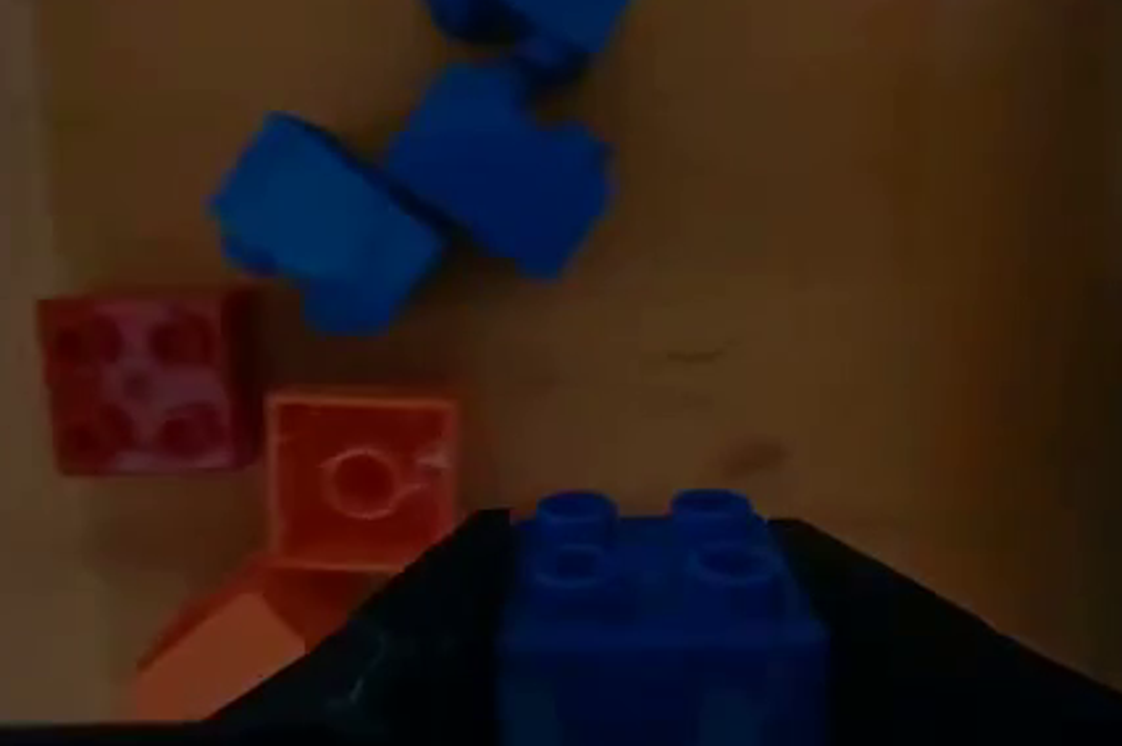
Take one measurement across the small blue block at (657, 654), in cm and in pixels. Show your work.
True size ≈ 3.0 cm
Edges: (500, 654), (829, 654)
Apparent size = 829 − 500 = 329 px
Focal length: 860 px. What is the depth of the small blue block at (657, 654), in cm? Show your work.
Depth = focal length × true size / apparent size = 860 × 3.0 / 329 = 7.8 cm
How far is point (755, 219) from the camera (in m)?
0.167
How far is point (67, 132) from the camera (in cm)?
15.7
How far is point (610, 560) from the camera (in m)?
0.087
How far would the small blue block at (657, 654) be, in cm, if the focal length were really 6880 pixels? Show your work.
Depth = focal length × true size / apparent size = 6880 × 3.0 / 329 = 62.7 cm
